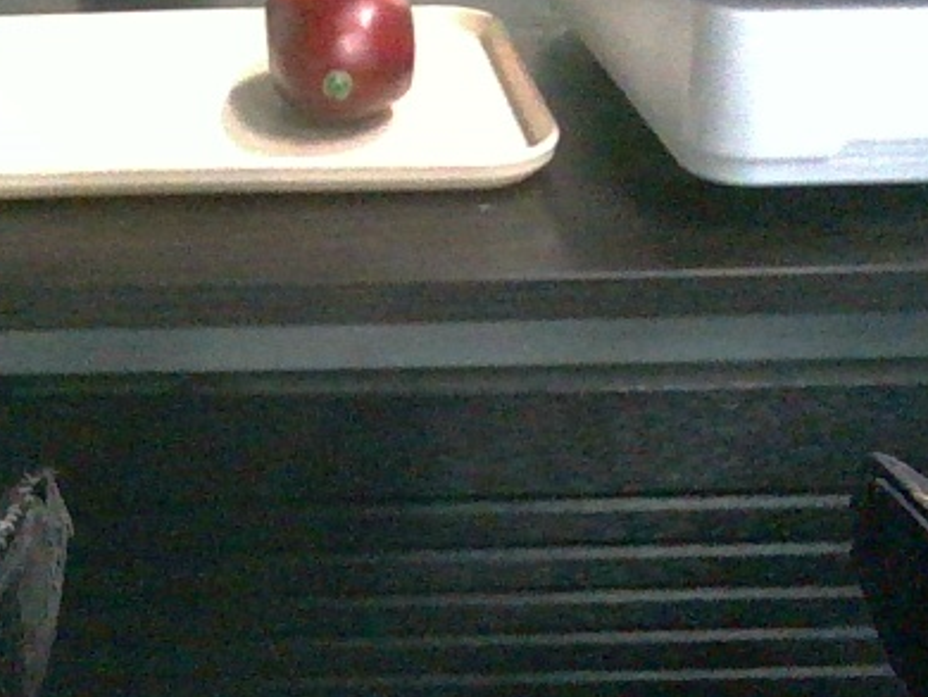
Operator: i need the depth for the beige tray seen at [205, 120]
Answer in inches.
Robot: 16.1 inches
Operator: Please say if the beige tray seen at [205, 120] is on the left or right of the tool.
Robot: Left
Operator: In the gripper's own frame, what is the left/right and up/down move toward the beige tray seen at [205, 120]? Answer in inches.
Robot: 3.0 inches left, 2.8 inches down
